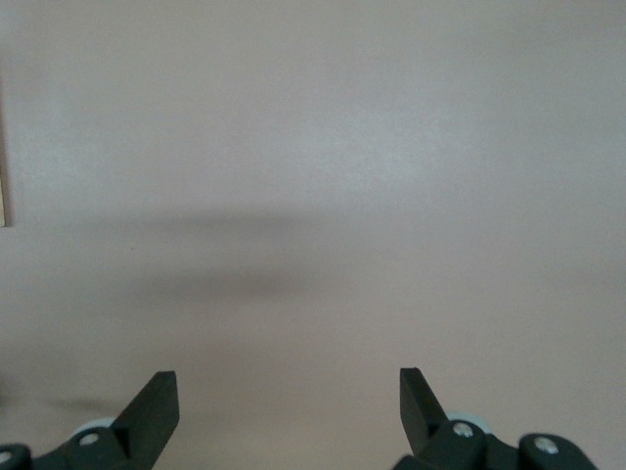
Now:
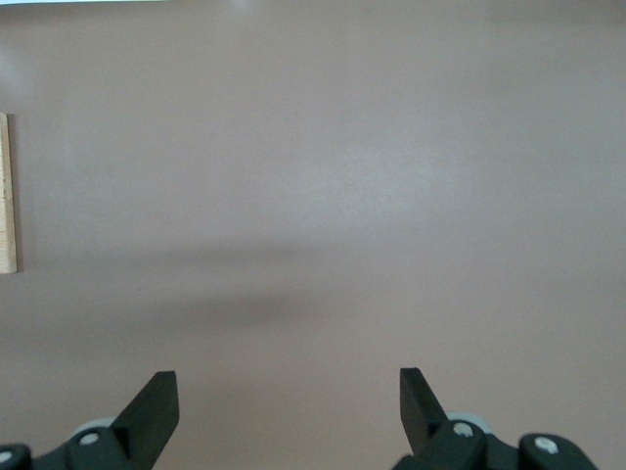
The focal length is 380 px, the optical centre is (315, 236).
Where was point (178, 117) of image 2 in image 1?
[174, 66]
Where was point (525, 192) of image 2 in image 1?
[537, 161]
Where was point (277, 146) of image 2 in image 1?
[279, 102]
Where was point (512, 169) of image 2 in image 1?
[524, 136]
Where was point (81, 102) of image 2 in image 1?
[69, 45]
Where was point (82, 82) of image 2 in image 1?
[70, 23]
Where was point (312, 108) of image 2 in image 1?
[317, 62]
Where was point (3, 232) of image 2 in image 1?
out of view
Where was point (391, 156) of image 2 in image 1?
[399, 117]
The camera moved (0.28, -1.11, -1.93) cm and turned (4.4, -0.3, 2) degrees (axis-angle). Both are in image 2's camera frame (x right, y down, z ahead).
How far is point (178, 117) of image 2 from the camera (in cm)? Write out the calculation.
Match in image 1: (174, 66)
Lens distortion: small
Corrected for the turn = (174, 66) rotated by (-4.4, 0.3, -2) degrees = (175, 105)
Disparity in y = 105 - 117 = -12 px
Pixels from centre = 105 - 236 = -131 px
Depth = (focal length · move down - pixels from centre · move ahead) / disparity = (380 · (-1.11) - (-131) · (-1.93)) / (-12) = (-421.8 - 252.83) / (-12) = -674.63 / (-12) = 56.2 cm
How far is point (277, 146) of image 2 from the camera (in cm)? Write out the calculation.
Match in image 1: (279, 102)
Lens distortion: small
Corrected for the turn = (279, 102) rotated by (-4.4, 0.3, -2) degrees = (278, 135)
Disparity in y = 135 - 146 = -11 px
Pixels from centre = 135 - 236 = -101 px
Depth = (focal length · move down - pixels from centre · move ahead) / disparity = (380 · (-1.11) - (-101) · (-1.93)) / (-11) = (-421.8 - 194.93) / (-11) = -616.73 / (-11) = 56.1 cm
